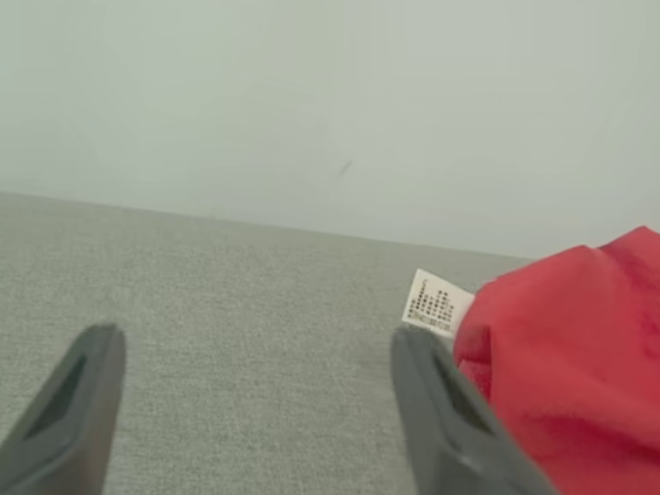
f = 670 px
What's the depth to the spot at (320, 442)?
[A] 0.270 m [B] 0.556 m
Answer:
[A] 0.270 m
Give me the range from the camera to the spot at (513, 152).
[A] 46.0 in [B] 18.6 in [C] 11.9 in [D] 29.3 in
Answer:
[D] 29.3 in
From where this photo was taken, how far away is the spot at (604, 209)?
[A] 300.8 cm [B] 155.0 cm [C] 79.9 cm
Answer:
[C] 79.9 cm
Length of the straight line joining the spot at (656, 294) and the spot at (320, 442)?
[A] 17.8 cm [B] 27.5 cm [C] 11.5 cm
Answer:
[A] 17.8 cm
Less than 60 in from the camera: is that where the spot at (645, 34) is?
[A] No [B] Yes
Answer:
[B] Yes
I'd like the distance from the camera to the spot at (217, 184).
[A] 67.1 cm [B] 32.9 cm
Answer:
[A] 67.1 cm
